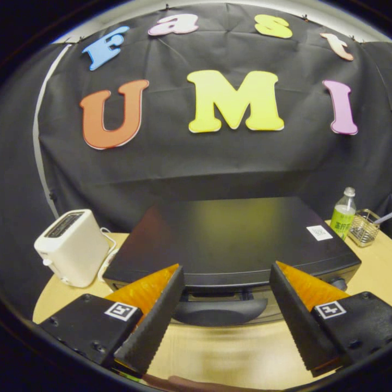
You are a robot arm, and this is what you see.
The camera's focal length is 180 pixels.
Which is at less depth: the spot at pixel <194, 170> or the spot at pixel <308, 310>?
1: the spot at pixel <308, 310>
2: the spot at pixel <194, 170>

1

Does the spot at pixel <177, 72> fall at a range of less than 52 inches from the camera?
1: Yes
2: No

1

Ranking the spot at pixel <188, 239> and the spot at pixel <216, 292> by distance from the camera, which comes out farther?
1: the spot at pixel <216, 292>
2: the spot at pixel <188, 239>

2

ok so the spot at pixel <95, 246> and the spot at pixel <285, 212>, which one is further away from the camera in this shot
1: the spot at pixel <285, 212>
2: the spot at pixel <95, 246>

2

